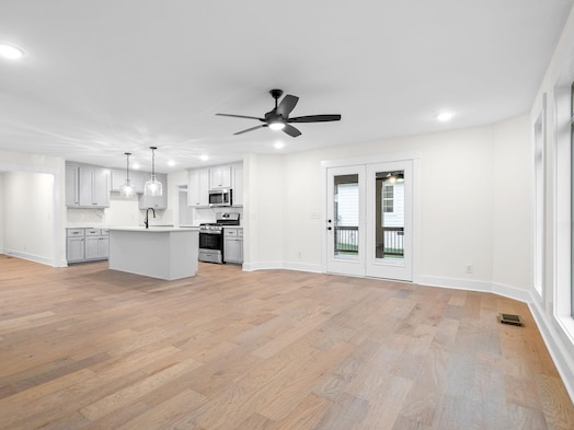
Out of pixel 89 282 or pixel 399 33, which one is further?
pixel 89 282

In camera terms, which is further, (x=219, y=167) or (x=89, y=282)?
(x=219, y=167)

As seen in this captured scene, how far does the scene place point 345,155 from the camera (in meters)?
5.91

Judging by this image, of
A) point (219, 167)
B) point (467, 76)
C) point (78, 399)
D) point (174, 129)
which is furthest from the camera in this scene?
point (219, 167)

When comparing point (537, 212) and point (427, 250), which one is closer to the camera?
point (537, 212)

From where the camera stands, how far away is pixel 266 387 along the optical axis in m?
2.05

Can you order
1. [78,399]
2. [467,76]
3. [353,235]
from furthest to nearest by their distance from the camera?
[353,235] → [467,76] → [78,399]

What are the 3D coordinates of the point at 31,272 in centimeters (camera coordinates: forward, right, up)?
(597, -517, -117)

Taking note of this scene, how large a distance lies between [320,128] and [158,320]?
3.46 meters

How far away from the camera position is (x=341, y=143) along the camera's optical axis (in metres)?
5.83

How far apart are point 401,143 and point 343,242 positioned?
6.69ft

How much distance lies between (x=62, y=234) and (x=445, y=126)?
7.96 m

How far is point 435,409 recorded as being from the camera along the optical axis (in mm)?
1869

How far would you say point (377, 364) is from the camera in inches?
94.6

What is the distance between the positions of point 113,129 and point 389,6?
4130 millimetres

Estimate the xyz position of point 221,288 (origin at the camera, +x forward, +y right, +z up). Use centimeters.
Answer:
(483, -104, -116)

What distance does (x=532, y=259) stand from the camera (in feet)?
12.7

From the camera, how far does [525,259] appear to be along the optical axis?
4.24m

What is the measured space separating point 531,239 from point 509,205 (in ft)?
2.21

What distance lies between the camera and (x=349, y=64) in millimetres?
2781

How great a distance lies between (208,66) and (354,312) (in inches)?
120

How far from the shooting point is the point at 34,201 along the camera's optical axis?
25.2ft

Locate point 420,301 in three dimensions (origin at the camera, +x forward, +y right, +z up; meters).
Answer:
(4.18, 1.75, -1.15)
